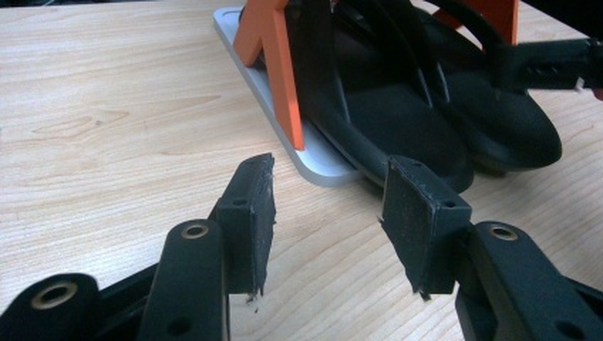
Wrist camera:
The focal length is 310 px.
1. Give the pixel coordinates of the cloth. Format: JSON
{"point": null}
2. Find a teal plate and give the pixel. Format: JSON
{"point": null}
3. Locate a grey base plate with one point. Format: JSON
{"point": [313, 151]}
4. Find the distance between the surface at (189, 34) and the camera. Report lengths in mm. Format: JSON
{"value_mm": 326}
